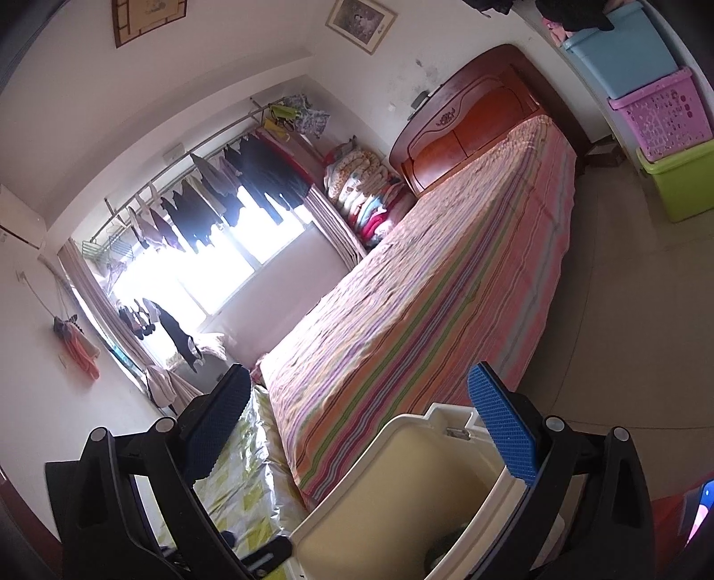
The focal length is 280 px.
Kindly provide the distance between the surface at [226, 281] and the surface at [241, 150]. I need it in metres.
1.414 m
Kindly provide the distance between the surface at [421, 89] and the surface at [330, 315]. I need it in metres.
1.917 m
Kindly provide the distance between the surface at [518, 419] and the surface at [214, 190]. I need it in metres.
2.602 m
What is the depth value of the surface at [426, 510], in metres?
0.233 m
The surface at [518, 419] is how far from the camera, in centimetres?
6.7 cm
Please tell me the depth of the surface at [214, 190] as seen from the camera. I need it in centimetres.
208.7 cm
